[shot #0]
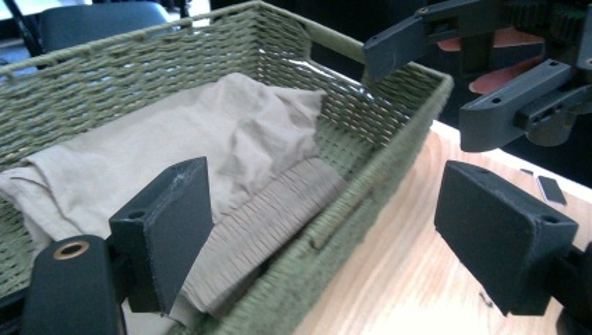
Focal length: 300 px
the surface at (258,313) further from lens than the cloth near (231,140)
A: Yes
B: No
B

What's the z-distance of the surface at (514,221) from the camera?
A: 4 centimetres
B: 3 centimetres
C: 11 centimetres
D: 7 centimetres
D

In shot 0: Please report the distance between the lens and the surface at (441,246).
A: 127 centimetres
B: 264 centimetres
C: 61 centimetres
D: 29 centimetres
D

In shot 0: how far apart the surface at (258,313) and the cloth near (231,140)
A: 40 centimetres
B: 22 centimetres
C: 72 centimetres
B

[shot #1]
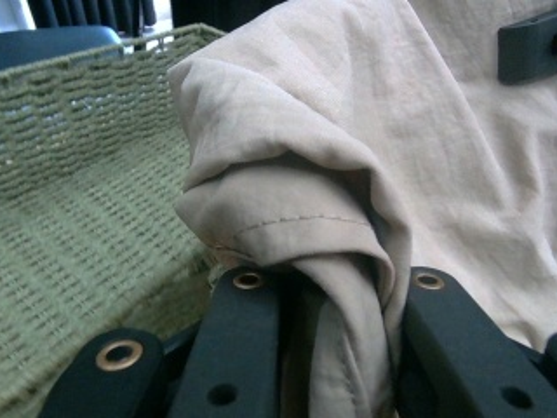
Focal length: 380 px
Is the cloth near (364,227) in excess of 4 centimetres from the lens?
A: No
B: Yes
B

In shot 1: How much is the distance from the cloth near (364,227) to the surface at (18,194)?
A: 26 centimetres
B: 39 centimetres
B

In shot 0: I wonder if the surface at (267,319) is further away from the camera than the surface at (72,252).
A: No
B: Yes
B

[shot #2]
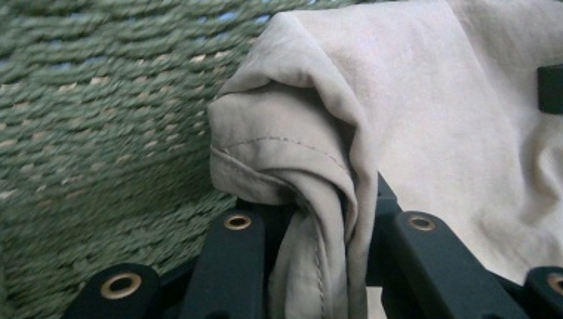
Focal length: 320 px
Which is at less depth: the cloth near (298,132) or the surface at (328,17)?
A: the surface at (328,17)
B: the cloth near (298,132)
B

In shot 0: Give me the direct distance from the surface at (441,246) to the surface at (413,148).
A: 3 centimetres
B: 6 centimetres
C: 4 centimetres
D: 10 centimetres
D

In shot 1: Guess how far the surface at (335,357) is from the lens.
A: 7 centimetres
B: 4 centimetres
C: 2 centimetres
A

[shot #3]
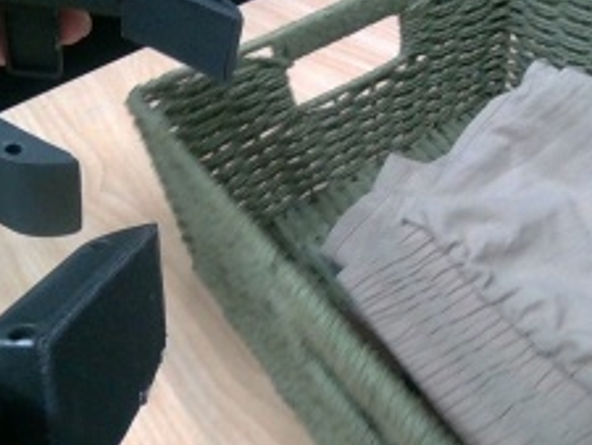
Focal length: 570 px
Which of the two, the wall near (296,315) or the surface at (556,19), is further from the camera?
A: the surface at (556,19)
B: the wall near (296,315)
A

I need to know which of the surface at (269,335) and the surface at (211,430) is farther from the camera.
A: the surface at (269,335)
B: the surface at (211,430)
B

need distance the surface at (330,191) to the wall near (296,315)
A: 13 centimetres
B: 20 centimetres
B

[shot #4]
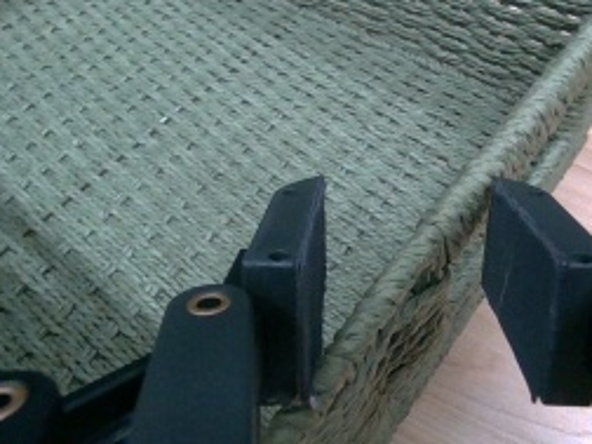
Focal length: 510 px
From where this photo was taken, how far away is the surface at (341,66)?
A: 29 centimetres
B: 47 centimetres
A

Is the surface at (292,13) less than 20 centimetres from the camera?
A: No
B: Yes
A

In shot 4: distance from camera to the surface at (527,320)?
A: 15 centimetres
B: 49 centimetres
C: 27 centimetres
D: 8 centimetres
D

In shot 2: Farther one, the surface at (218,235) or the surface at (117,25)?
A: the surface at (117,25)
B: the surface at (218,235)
A

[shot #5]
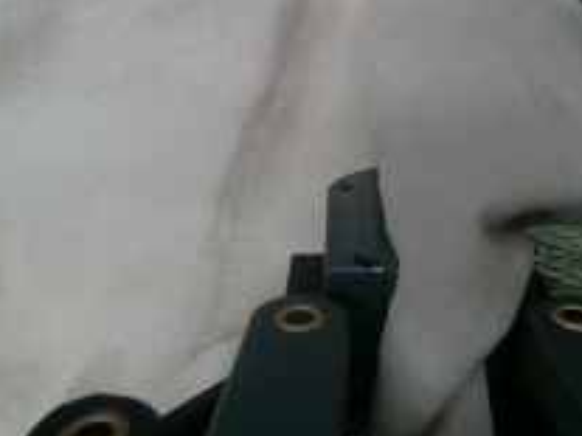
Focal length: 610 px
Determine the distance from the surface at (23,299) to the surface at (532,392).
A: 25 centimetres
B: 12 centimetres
B

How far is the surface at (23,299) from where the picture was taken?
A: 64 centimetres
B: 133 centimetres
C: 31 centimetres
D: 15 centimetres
D

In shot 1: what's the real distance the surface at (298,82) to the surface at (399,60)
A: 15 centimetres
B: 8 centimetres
B

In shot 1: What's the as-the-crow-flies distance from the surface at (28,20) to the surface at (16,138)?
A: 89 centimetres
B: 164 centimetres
B

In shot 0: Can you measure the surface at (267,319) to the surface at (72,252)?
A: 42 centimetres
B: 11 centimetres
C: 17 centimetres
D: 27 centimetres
B

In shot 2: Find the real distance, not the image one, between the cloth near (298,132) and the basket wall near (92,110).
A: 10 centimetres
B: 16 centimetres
A

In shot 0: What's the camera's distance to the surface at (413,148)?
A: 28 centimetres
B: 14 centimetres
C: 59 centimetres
A

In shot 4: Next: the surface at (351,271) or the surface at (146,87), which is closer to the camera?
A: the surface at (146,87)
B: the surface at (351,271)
B

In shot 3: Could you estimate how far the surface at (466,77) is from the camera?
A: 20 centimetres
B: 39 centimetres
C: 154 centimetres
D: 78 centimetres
B

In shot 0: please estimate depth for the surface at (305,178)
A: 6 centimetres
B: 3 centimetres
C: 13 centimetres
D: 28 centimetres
D

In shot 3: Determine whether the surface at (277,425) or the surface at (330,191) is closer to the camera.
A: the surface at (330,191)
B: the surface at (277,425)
B

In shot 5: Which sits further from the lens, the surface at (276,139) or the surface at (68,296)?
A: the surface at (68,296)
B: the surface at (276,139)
A

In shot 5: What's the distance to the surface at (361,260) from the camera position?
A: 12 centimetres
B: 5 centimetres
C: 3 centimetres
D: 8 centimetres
D

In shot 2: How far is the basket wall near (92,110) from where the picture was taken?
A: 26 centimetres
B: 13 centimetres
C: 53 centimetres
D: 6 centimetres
B

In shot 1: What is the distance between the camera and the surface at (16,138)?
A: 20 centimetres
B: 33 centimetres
B

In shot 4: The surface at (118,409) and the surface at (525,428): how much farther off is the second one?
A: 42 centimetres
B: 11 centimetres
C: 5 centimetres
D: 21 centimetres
B

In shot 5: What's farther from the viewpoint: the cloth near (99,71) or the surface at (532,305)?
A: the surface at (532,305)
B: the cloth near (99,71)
B

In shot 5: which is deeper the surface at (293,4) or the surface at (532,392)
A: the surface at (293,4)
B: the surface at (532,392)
A

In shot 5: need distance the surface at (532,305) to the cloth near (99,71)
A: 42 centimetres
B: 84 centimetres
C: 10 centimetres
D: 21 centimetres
C

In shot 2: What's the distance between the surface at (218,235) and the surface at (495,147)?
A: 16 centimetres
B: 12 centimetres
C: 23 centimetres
A

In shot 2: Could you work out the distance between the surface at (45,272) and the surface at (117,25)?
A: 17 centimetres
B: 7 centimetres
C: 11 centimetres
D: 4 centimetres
C

